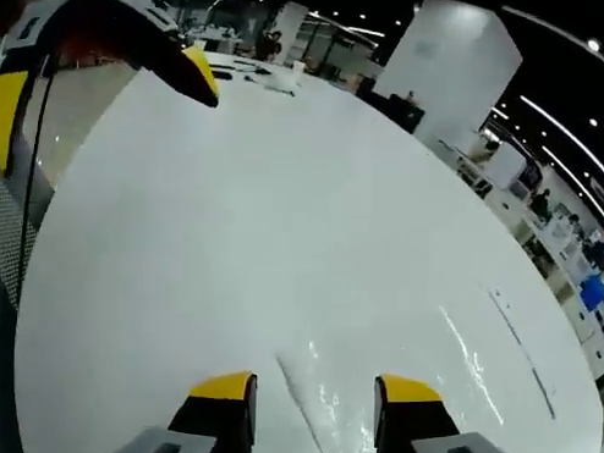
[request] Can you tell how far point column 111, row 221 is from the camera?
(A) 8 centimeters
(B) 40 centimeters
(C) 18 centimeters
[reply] C
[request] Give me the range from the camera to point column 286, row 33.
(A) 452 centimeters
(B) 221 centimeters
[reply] A
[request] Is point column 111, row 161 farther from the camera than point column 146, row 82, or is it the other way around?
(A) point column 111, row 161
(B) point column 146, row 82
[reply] B
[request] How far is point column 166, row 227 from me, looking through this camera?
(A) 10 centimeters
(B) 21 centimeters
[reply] B
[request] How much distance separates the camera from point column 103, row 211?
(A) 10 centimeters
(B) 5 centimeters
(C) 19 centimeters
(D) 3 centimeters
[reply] C
